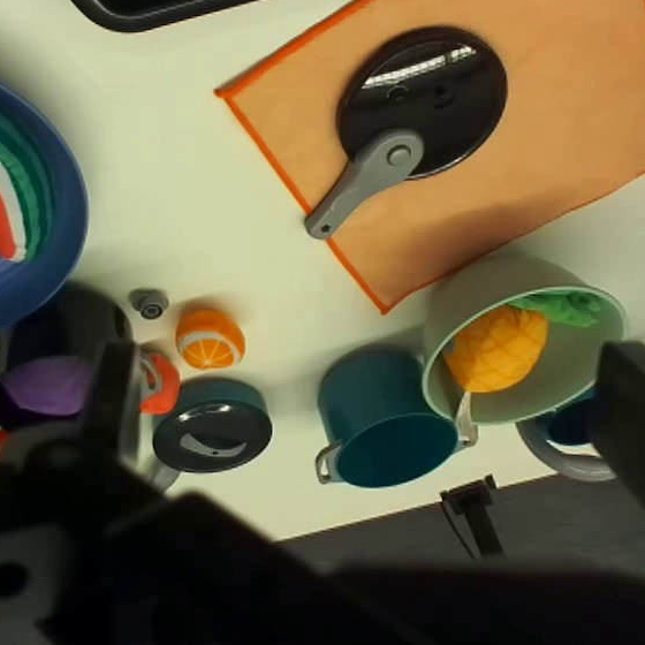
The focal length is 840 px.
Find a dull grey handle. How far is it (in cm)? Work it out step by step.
Location: (363, 184)
Opposite edges: (305, 220), (421, 138)
Span in the image = sqrt((421 - 305)^2 + (220 - 138)^2) = 142 px
Physical span ≈ 10.8 cm
Depth = focal length * physical span / span in the image = 840 * 10.8 / 142 = 63.9 cm
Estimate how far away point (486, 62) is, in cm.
58.0
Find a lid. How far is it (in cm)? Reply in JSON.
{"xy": [424, 91], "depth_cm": 58.6}
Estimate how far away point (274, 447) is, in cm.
87.4
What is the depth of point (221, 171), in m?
0.62
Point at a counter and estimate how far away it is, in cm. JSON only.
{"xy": [160, 138], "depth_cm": 59.5}
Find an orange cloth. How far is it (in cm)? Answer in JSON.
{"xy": [576, 80], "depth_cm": 60.9}
